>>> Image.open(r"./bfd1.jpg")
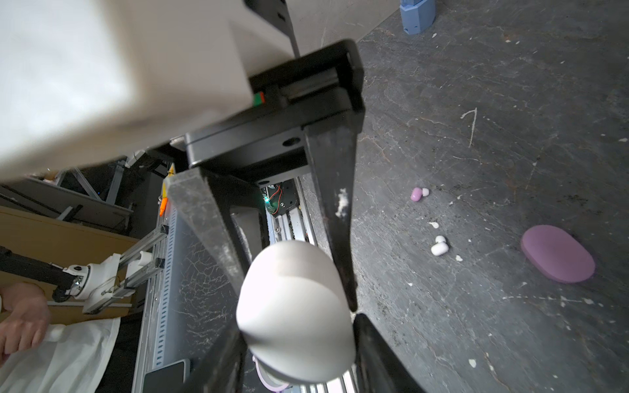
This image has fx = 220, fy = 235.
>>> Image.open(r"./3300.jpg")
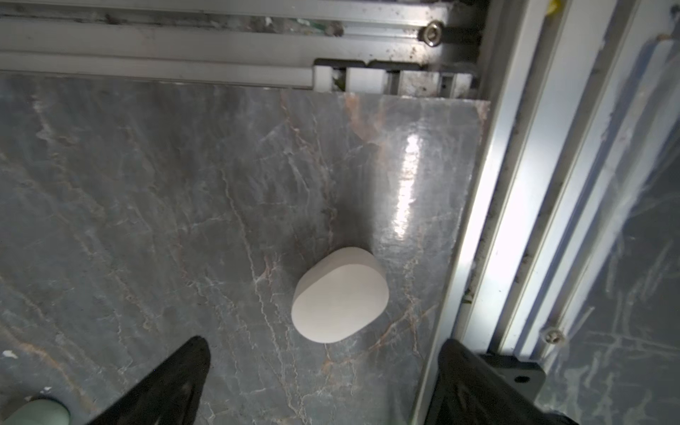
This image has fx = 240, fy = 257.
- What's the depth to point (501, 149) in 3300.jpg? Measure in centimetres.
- About 12.8 cm.
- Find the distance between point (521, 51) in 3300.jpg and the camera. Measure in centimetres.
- Its depth is about 11.3 cm.
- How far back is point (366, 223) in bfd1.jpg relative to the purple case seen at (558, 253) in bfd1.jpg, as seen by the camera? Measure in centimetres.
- It's 15.1 cm farther away.
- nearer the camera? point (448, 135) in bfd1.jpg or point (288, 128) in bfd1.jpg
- That would be point (288, 128) in bfd1.jpg.
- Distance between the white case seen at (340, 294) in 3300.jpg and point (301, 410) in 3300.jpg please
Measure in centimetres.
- It's about 13.6 cm.
